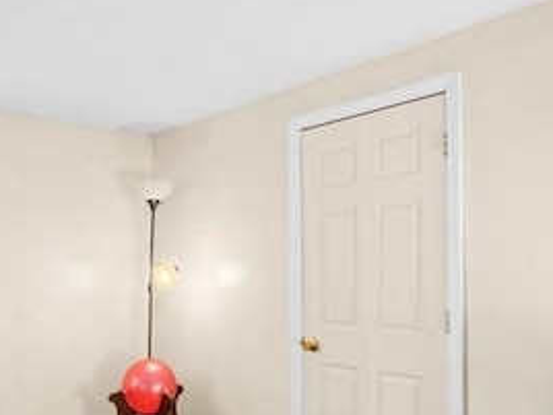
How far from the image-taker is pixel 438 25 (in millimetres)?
2961

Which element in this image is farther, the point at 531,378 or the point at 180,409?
the point at 180,409

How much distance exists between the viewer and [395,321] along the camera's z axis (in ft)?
10.3

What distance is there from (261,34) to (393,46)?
0.66 m

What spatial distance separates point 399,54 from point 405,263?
0.99 m

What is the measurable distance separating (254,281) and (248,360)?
0.49m

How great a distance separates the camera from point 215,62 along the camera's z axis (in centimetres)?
318

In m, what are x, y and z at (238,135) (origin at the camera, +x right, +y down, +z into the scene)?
(-0.27, -0.45, 3.96)

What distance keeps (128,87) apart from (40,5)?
3.59 ft

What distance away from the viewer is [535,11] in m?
2.83

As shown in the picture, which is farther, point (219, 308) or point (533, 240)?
point (219, 308)

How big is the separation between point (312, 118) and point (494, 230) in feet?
3.72

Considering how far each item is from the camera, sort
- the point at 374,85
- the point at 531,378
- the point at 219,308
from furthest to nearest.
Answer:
the point at 219,308 > the point at 374,85 > the point at 531,378

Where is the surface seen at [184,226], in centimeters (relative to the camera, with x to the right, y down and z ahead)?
(-65, 13, 423)

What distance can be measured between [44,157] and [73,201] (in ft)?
1.17

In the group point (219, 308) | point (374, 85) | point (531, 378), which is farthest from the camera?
point (219, 308)

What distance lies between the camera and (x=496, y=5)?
9.22 ft

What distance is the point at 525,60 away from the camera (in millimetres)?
2839

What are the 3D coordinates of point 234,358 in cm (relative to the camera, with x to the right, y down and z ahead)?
(-28, 95, 385)

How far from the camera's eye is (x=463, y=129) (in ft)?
9.78

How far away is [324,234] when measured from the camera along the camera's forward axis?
3.46 m

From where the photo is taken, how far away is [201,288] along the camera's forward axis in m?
4.09

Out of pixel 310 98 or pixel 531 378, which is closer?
pixel 531 378
